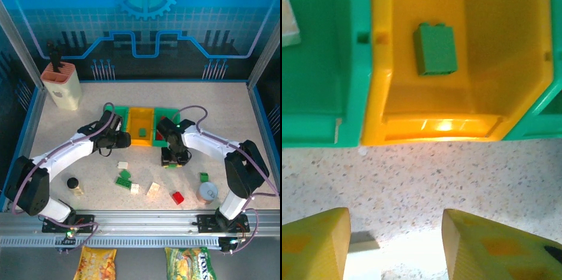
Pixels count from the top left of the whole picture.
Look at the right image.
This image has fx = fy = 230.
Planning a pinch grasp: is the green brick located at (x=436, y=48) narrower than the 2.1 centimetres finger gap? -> No
